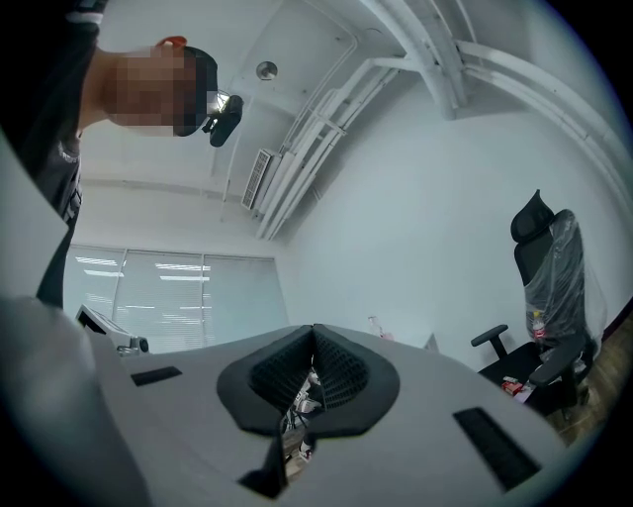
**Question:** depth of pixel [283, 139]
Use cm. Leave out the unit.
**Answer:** 186.7

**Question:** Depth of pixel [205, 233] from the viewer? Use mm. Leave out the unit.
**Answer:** 2019

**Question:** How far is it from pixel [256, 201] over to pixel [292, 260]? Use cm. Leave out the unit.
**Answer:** 113.4

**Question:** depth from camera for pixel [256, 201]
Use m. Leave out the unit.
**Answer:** 2.078

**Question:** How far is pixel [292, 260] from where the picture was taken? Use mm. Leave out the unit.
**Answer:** 2567

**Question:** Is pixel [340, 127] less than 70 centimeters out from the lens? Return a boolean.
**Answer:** false

